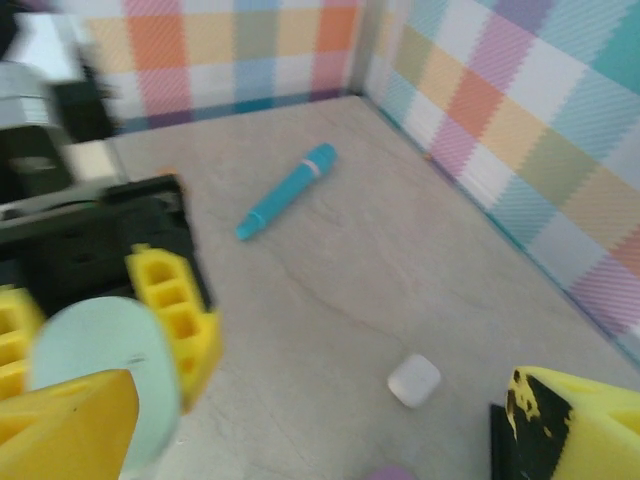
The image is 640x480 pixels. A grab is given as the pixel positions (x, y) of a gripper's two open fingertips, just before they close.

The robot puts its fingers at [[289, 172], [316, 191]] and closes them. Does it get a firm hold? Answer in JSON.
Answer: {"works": true}

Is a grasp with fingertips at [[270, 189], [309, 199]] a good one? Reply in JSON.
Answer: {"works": true}

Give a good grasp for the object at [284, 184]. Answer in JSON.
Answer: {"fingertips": [[263, 191], [305, 208]]}

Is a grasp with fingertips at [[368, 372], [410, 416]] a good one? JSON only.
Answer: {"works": false, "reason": "slips"}

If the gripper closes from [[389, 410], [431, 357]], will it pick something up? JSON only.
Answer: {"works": true}

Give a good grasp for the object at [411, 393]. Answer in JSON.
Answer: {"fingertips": [[391, 361], [433, 404]]}

